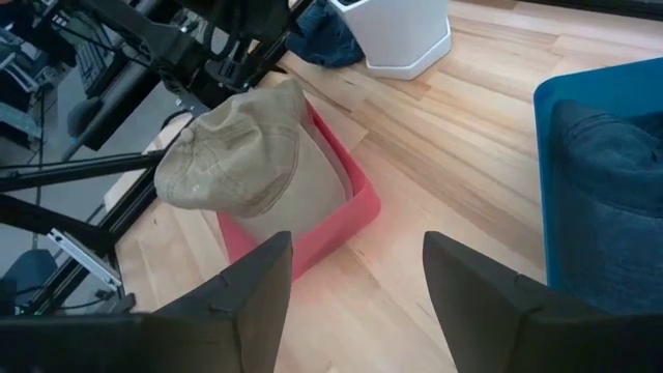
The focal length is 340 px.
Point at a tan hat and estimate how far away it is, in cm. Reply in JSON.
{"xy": [250, 166], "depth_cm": 36.1}
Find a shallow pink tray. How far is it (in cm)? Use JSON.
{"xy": [344, 223], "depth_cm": 36.9}
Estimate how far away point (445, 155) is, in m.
0.392
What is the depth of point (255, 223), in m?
0.399
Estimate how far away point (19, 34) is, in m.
3.401
